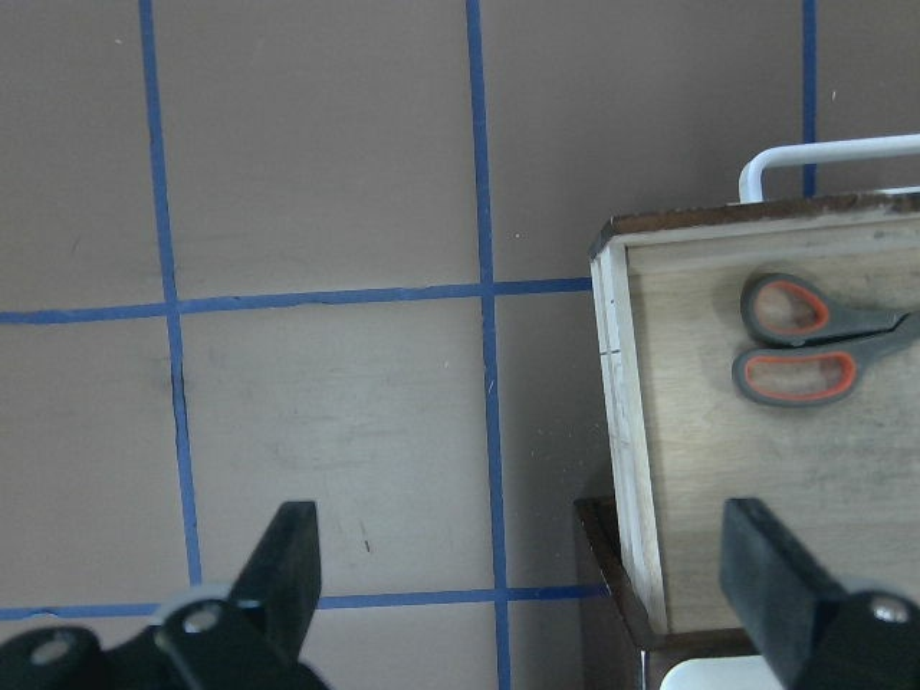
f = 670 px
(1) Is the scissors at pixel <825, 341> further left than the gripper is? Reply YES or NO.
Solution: NO
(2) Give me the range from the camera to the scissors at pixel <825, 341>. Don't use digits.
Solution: three hundred ninety millimetres
